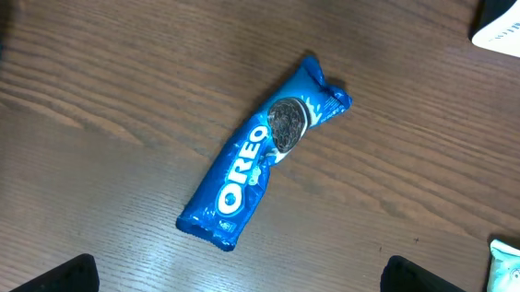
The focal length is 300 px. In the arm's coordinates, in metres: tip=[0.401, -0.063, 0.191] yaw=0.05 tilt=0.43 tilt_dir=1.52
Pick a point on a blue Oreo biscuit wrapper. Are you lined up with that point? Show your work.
Blue Oreo biscuit wrapper: at (306, 101)
Going straight down, the gripper lands at: (228, 198)
Error right in the image ~ 0.067 m
Error up in the image ~ 0.086 m
Image right, in the arm's axes = (cos(yaw), sin(yaw)) = (cos(0.05), sin(0.05)) = (0.999, 0.050)
Image up, in the arm's axes = (-sin(yaw), cos(yaw)) = (-0.050, 0.999)
Move = error right * image right + error up * image up = 0.067 * (0.999, 0.050) + 0.086 * (-0.050, 0.999) = (0.063, 0.089) m
New position = tip + move = (0.401, -0.063) + (0.063, 0.089) = (0.464, 0.026) m
Distance to move = sqrt(0.063**2 + 0.089**2) = 0.109 m
Lined up (within 0.02 m)? 0.109 >= 0.02, so no
